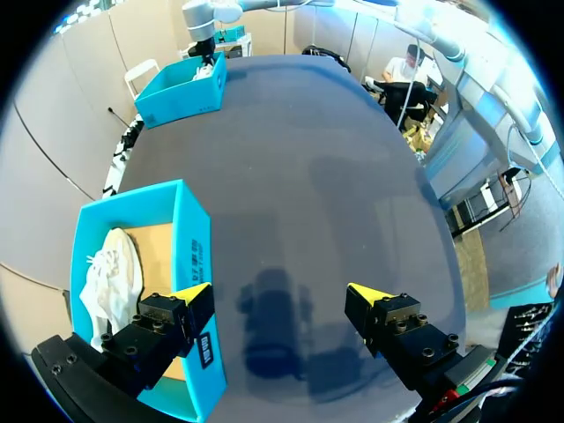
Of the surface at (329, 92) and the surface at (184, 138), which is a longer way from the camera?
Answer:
surface at (329, 92)
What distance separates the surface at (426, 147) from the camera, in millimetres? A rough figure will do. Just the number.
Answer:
1381
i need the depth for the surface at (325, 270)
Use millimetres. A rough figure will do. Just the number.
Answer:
345
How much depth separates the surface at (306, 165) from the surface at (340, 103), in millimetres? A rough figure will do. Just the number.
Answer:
139
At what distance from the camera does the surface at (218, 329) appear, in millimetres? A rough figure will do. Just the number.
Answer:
290
